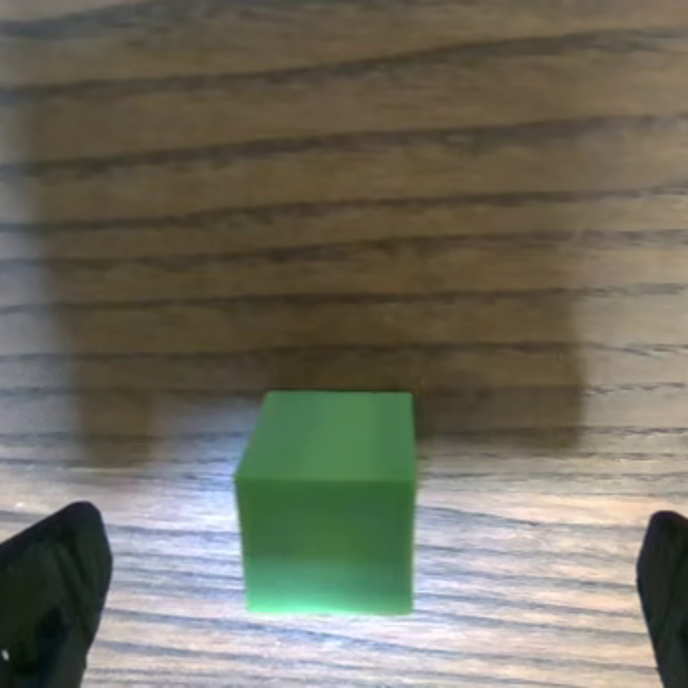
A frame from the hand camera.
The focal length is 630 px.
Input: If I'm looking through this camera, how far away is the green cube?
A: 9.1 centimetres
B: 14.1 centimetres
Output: A
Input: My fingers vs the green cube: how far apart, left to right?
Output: 0.6 centimetres left.
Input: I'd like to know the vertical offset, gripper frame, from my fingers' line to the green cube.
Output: 1.2 centimetres up.
